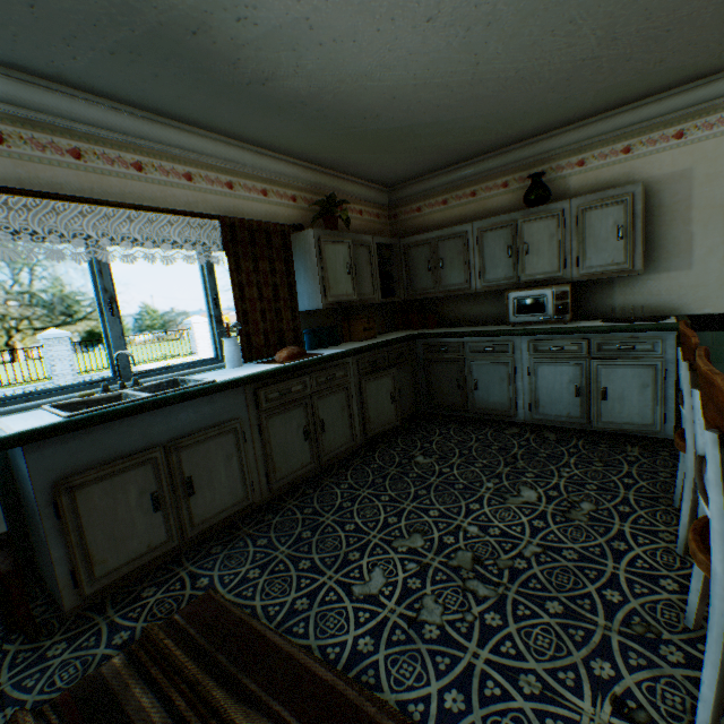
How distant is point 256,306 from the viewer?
3.61m

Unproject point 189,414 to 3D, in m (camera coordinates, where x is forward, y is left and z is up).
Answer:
(2.50, 1.19, -0.36)

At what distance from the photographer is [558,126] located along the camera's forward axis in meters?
3.82

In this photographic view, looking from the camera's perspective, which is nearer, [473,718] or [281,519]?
[473,718]

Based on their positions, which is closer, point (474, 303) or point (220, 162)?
point (220, 162)

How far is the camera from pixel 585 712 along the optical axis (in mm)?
1335

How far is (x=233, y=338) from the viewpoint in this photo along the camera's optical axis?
130 inches

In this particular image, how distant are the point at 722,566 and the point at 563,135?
4313 mm

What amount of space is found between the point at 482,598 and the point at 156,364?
17.6 meters

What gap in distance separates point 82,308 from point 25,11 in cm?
7128

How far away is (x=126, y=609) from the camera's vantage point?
207 centimetres

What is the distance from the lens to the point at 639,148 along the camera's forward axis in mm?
3629

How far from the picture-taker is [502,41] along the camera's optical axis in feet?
7.97

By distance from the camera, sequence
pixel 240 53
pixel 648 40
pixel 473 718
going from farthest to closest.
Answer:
pixel 648 40, pixel 240 53, pixel 473 718

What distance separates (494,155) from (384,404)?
10.7ft

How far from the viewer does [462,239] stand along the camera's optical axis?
4.48 metres

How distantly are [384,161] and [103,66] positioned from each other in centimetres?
278

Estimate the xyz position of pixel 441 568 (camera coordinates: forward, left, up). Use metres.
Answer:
(2.12, -0.47, -1.21)

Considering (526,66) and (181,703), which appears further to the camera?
(526,66)

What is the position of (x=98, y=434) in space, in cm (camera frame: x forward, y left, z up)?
(209, 152, -42)

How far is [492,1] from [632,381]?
318cm

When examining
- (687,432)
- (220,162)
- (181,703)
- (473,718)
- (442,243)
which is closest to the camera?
(473,718)

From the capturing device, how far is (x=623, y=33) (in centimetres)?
248
